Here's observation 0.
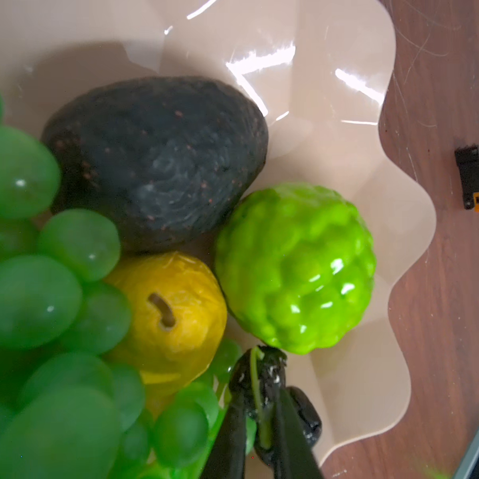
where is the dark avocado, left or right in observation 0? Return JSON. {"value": "left"}
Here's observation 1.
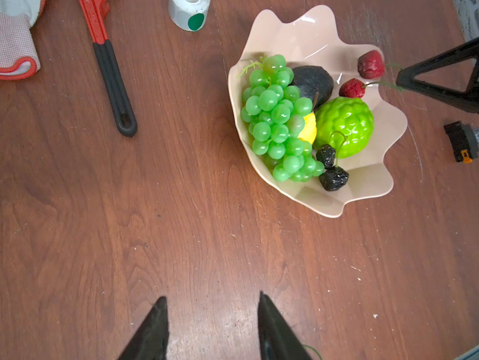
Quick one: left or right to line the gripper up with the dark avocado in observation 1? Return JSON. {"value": "right"}
